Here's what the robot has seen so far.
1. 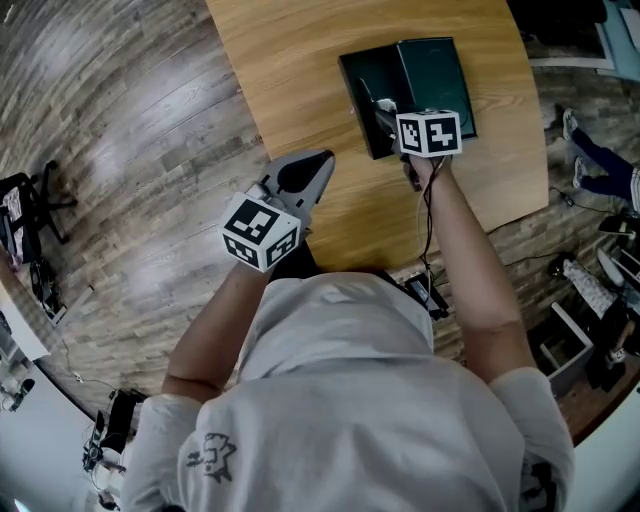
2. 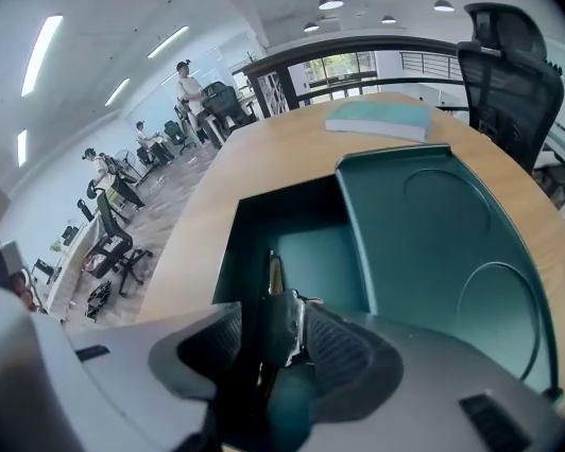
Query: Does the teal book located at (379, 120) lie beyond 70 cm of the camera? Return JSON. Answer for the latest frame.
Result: {"estimate": false}
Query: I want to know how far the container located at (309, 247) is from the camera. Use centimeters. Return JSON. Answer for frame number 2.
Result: {"estimate_cm": 18.3}
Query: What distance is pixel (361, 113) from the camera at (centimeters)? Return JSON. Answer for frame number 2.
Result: {"estimate_cm": 33.1}
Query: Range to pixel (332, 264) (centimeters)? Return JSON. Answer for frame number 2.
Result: {"estimate_cm": 16.3}
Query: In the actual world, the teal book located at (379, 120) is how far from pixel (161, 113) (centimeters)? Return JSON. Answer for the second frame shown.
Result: {"estimate_cm": 579.9}
